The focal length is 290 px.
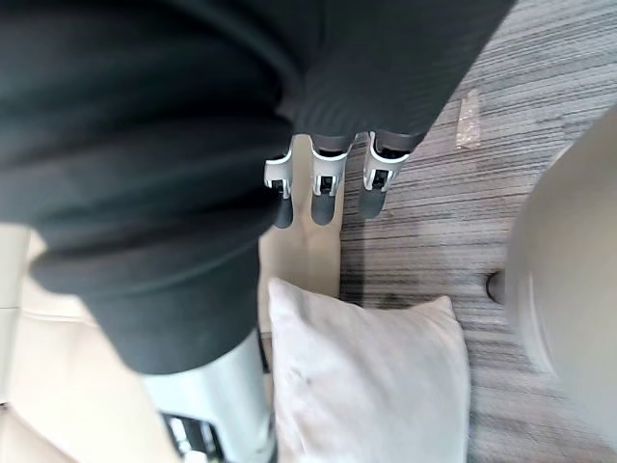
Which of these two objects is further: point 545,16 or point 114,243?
point 545,16

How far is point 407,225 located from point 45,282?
56.2cm

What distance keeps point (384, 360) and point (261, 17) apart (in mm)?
428

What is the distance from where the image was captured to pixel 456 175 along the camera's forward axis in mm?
523

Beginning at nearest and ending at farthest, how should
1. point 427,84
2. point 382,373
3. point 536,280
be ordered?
point 427,84 < point 536,280 < point 382,373

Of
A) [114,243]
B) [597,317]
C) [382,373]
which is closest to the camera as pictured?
[114,243]

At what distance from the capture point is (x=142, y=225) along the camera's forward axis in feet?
0.174

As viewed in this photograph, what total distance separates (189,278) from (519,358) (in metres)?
0.565

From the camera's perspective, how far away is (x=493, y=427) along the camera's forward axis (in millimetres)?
459

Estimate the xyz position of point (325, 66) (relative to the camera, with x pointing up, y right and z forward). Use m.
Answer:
(0.038, 0.005, 0.062)

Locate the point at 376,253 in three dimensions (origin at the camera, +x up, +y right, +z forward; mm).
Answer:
(-20, 151, 580)

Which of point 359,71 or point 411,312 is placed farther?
point 411,312

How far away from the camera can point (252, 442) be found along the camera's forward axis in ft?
0.282

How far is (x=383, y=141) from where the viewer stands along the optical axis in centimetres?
11.6

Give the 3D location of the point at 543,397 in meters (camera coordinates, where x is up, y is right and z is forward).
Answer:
(-0.234, 0.367, 0.435)

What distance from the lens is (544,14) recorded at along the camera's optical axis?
0.482 meters

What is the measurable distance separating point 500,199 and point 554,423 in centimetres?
35.1

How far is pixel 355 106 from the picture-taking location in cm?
7.7

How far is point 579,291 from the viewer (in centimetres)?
13.8

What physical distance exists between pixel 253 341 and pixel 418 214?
530 mm

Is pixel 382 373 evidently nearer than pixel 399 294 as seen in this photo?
Yes

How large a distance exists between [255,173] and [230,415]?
0.065 meters

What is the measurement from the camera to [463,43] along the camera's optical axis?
0.206 ft
